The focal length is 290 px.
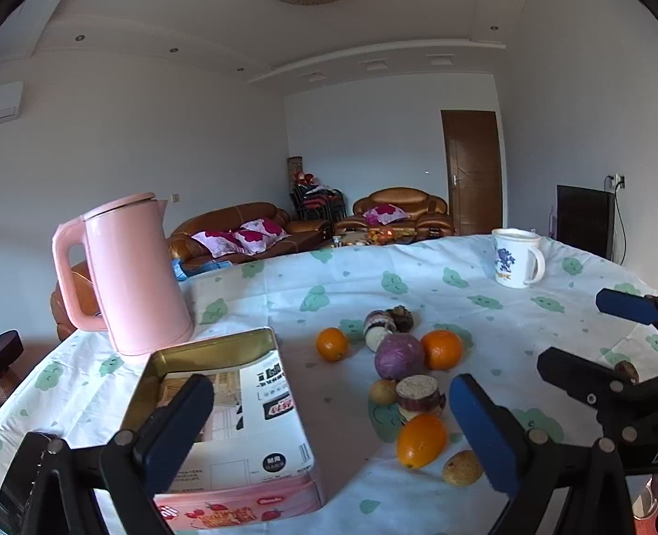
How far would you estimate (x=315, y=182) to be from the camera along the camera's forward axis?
4.59m

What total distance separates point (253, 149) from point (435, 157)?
2.73 metres

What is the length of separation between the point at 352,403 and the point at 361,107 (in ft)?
15.63

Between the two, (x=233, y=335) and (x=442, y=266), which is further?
(x=442, y=266)

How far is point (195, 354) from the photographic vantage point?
0.29m

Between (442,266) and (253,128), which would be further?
(253,128)

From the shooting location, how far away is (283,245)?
2982 mm

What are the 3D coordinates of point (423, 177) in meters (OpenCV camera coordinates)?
(1.450, -1.412, 4.089)

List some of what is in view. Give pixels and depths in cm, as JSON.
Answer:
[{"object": "open pink rectangular tin", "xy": [227, 424], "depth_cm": 21.9}]

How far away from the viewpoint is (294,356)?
0.32 metres

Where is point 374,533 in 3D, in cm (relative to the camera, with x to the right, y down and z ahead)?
(2.8, 15.9, 11.4)

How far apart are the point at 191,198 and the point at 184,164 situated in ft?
1.31

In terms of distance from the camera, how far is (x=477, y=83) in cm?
333.4

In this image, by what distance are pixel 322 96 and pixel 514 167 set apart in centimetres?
323.8

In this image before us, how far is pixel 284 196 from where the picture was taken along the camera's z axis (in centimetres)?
460.7

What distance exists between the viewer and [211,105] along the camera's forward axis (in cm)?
301.2

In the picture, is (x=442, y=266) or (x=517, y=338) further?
(x=442, y=266)

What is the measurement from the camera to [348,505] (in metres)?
0.14
